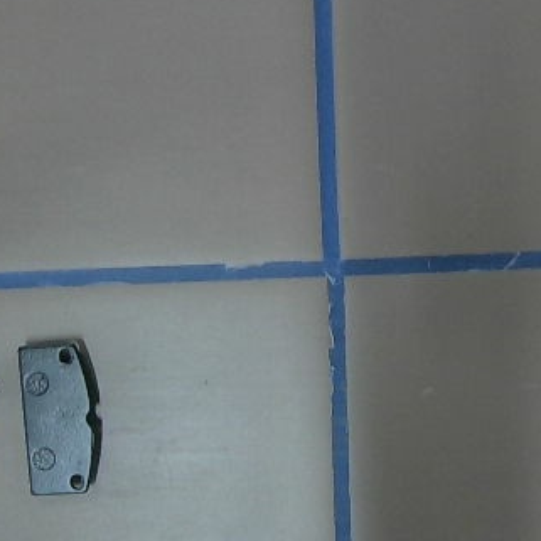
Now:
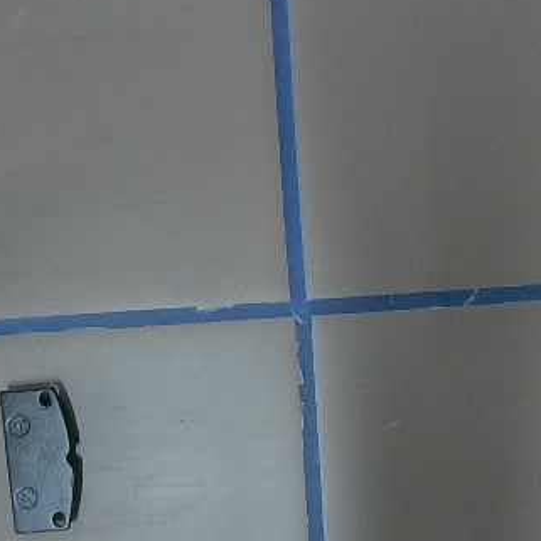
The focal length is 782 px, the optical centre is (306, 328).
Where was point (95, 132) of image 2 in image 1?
[123, 77]
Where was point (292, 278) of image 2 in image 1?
[326, 237]
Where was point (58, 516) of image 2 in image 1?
[75, 479]
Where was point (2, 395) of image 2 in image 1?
[21, 351]
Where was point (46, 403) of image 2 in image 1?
[66, 361]
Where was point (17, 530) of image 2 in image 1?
[33, 491]
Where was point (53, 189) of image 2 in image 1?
[77, 136]
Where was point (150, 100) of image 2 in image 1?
[182, 44]
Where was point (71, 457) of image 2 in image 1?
[91, 418]
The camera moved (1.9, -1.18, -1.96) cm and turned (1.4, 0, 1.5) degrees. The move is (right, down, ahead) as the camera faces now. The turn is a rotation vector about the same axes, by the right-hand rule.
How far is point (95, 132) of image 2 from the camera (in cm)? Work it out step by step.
Match in image 1: (123, 77)
Lens distortion: small
With the camera's turn undone = (123, 77) rotated by (-1.4, 0, -1.5) degrees = (118, 103)
Disparity in y = 103 - 132 = -29 px
Pixels from centre = 103 - 328 = -225 px
Depth = (focal length * move down - pixels from centre * move ahead) / disparity = (782 * (-1.18) - (-225) * (-1.96)) / (-29) = (-922.76 - 441) / (-29) = -1363.76 / (-29) = 47.0 cm
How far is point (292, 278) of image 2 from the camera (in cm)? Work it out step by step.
Match in image 1: (326, 237)
Lens distortion: small
With the camera's turn undone = (326, 237) rotated by (-1.4, 0, -1.5) degrees = (324, 256)
Disparity in x = 324 - 292 = 32 px
Pixels from centre = 324 - 306 = 18 px
Depth = (focal length * move right - pixels from centre * move ahead) / disparity = (782 * 1.9 - 18 * (-1.96)) / 32 = (1485.8 - (-35.28)) / 32 = 1521.08 / 32 = 47.5 cm
